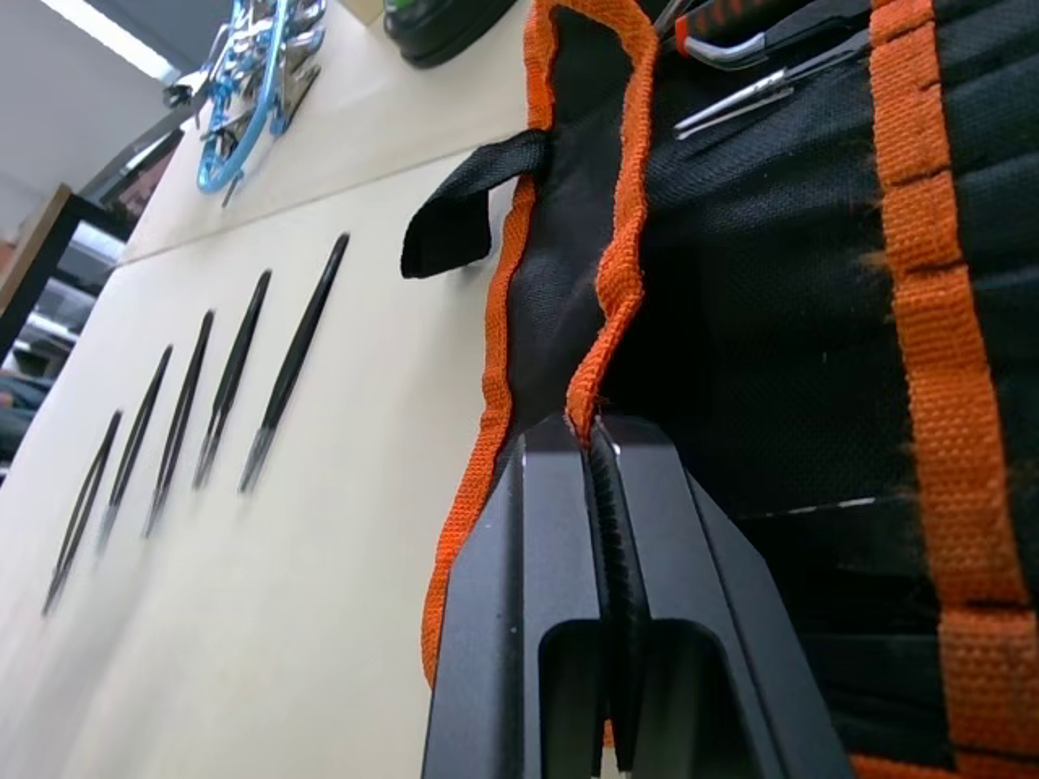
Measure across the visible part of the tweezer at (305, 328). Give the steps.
Physical size ≈ 11.4 cm
Edges: (241, 492), (343, 234)
Size in pixels = sqrt((343 - 241)^2 + (492 - 234)^2) = 277 px
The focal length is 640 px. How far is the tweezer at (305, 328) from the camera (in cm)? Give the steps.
Depth = focal length * physical size / size in pixels = 640 * 11.4 / 277 = 26.3 cm
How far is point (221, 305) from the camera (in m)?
0.35
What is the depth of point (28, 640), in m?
0.34
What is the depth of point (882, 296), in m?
0.09
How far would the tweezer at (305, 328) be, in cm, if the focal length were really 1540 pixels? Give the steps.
Depth = focal length * physical size / size in pixels = 1540 * 11.4 / 277 = 63.4 cm
